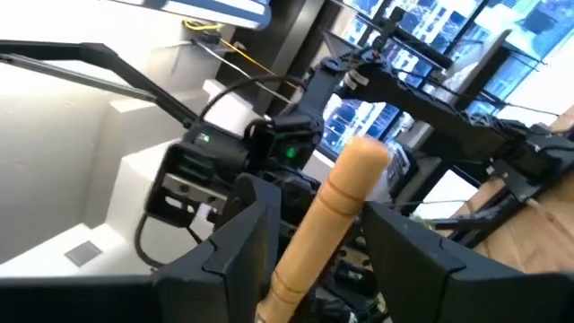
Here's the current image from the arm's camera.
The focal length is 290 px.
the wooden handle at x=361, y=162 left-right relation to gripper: right
